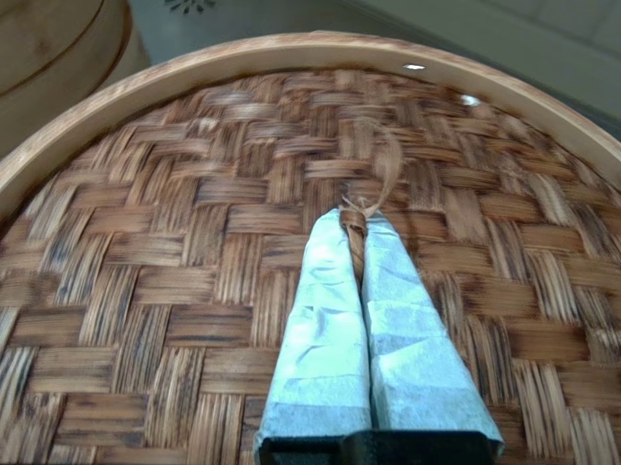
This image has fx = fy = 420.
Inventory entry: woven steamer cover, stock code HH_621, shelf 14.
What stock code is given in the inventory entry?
Stock code HH_621

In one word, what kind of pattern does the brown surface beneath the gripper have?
Woven

what depth is the small loop handle located at (388, 175) at
In mm, please.
~166 millimetres.

Find the difference in distance from the camera, the spot at pixel (284, 106) versus the spot at pixel (71, 206). In mm, please.
~28 millimetres.

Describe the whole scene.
A gripper with two fingers wrapped in pale tape reaches over a round, brown woven surface with a light wooden rim. A thin strip of brown material forms a loop at the fingertips. Part of another round wooden object is visible at the upper left.

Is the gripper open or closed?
The gripper is closed or nearly closed, with its two fingers side by side.

